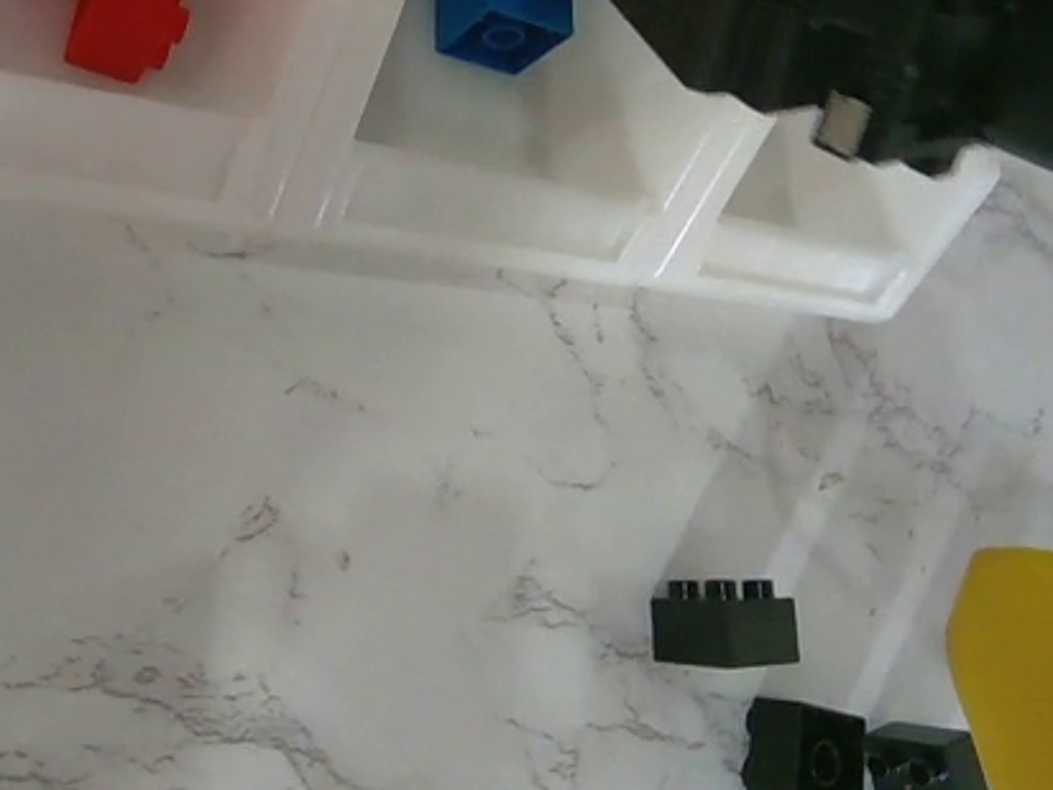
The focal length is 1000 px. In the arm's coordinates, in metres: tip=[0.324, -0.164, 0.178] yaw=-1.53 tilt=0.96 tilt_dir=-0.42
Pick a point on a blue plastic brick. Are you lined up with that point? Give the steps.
Blue plastic brick: at (499, 11)
Where the gripper would land, going straight down: (62, 592)
Gap right in the picture ≈ 0.098 m
Gap up in the picture ≈ 0.166 m
Picture right, in the arm's axes = (cos(yaw), sin(yaw)) = (cos(-1.53), sin(-1.53)) = (0.041, -0.999)
Picture up, in the arm's axes = (-sin(yaw), cos(yaw)) = (0.999, 0.041)
Move = gap right × picture right + gap up × picture up = 0.098 × (0.041, -0.999) + 0.166 × (0.999, 0.041) = (0.170, -0.091) m
Target = tip + move = (0.324, -0.164) + (0.170, -0.091) = (0.494, -0.255) m
Length of the move = √(0.170² + (-0.091)²) = 0.193 m
Lined up (within 0.02 m)? 0.193 ≥ 0.02, so no
